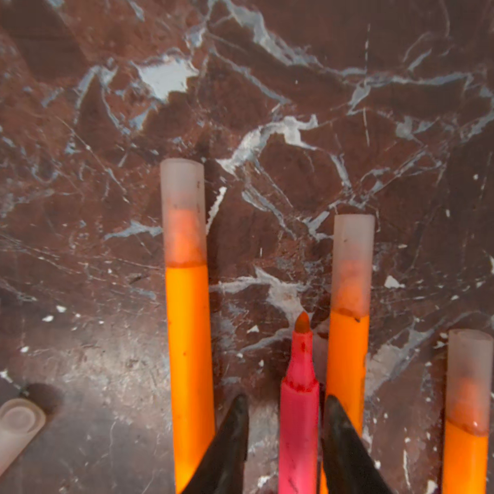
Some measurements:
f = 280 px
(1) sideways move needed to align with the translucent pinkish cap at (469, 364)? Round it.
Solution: My estimate is 8 cm right.
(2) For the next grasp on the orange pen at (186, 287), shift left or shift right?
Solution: That's left.
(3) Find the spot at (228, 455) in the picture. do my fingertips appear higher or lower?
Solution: In the picture, the fingertips appear higher than the spot at (228, 455).
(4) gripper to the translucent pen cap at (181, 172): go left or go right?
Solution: It's left for the translucent pen cap at (181, 172).
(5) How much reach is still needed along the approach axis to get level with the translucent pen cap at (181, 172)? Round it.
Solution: Roughly 4 cm ahead of the tips.
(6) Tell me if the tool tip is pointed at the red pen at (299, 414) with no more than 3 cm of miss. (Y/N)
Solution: Y
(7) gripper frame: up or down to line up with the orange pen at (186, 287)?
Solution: You'd move up.
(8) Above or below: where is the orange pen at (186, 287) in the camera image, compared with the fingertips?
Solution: The orange pen at (186, 287) appears above the fingertips in the camera image.
